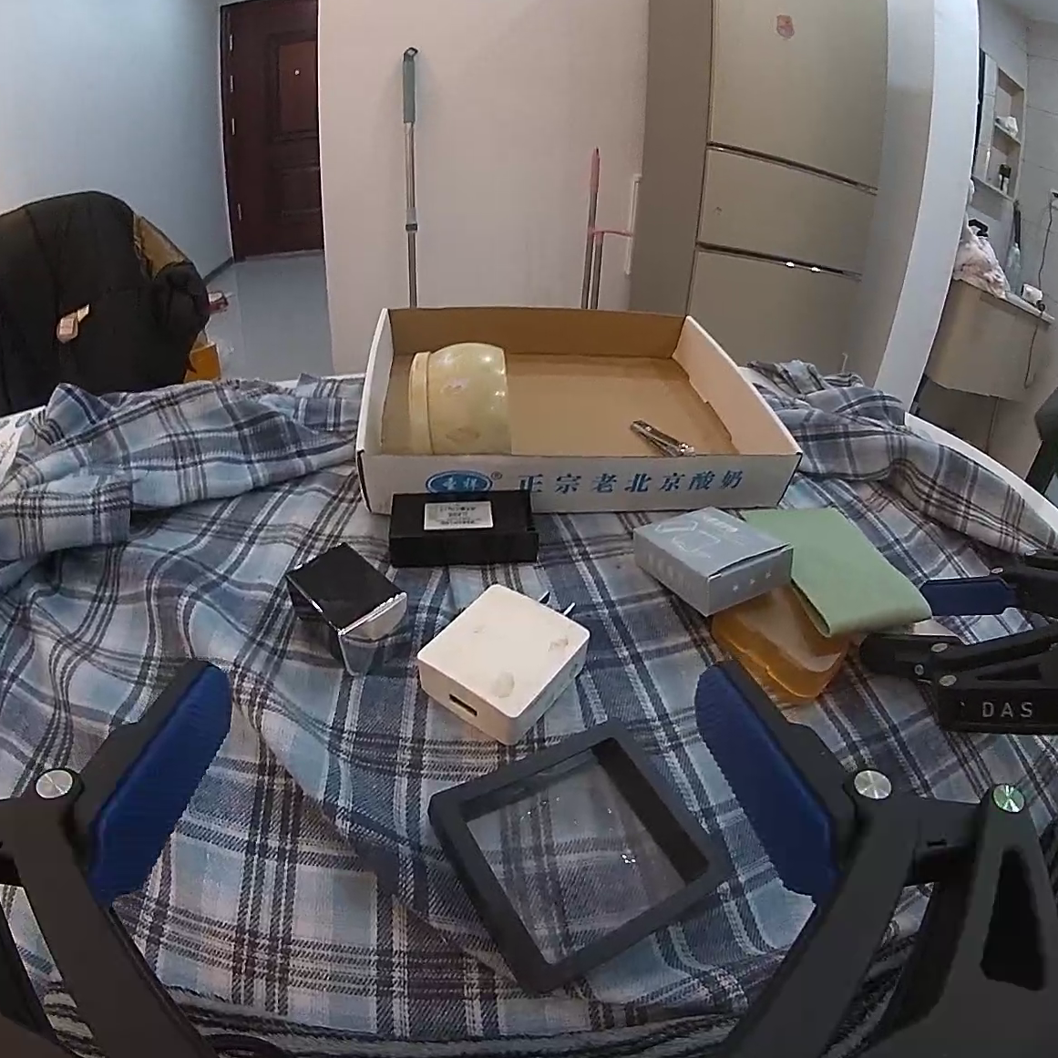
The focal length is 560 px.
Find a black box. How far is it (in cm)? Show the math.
Pixel: (464, 529)
Edges: (390, 531), (535, 526)
Size in pixels = √((535 - 390)² + (531 - 526)²) = 145 px
True size ≈ 6.5 cm
Distance = focal length × true size / size in pixels = 560 × 6.5 / 145 = 25.1 cm
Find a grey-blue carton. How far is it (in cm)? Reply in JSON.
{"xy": [713, 557], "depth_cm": 20.9}
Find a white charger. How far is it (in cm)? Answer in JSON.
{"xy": [503, 662], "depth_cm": 18.8}
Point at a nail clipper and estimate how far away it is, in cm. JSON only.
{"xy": [658, 436], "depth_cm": 33.7}
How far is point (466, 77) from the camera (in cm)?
123.8
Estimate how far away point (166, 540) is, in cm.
25.8
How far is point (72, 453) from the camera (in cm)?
28.1
